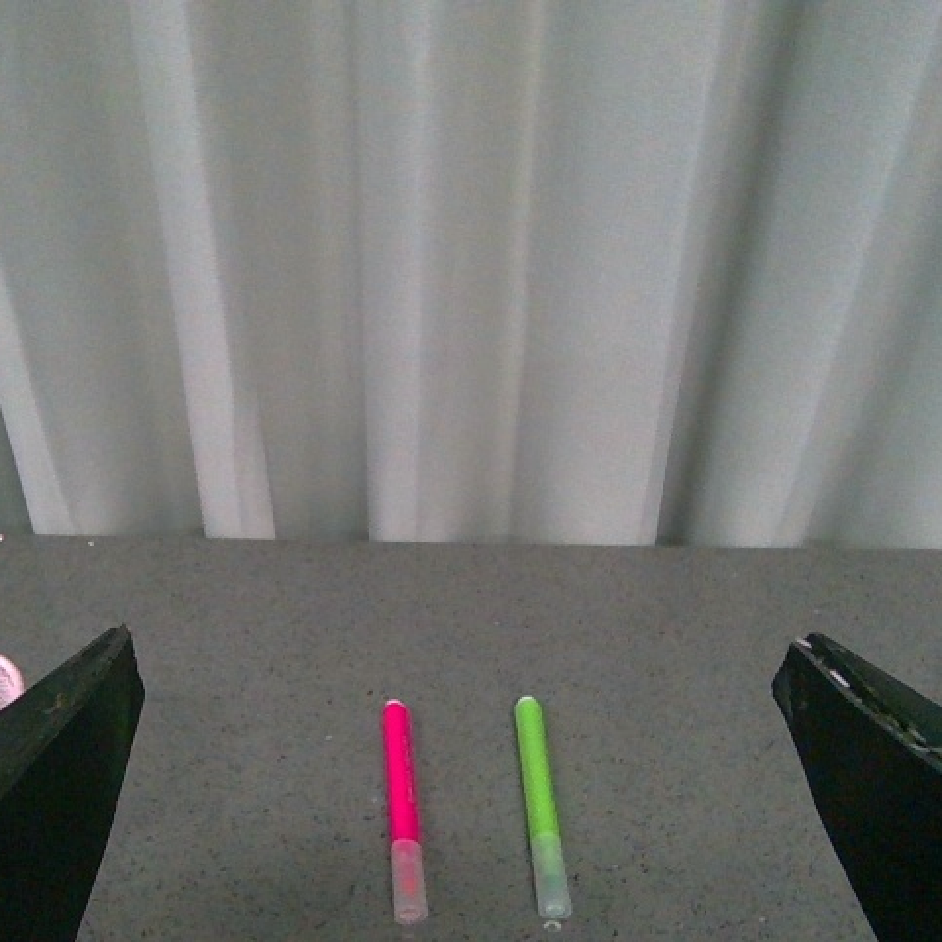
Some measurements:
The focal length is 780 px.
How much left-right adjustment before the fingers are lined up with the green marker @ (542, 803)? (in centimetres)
Right by 7.6 cm.
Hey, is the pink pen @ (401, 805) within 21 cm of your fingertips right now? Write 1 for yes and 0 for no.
0
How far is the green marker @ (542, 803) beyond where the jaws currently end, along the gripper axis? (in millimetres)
Approx. 197 mm.
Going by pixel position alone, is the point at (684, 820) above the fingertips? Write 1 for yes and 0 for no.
0.
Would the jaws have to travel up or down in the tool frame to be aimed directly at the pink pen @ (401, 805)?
Down.
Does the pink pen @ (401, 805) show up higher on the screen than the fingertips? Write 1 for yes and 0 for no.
0.
